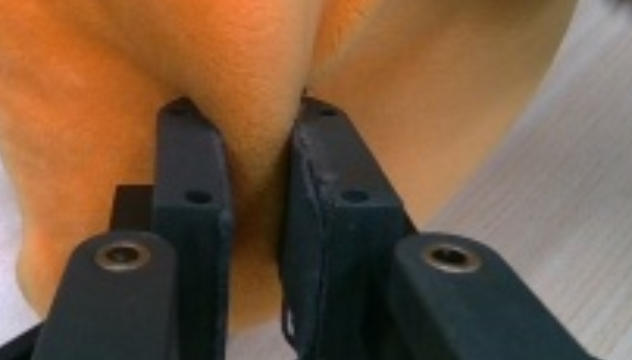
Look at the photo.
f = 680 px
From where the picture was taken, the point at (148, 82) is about 90mm away.
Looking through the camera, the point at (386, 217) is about 76mm away.
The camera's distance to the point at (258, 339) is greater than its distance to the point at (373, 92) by 50mm.
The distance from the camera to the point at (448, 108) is 114mm.
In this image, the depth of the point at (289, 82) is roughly 85mm.
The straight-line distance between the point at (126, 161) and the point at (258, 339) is 69mm.
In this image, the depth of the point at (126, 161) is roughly 95mm.
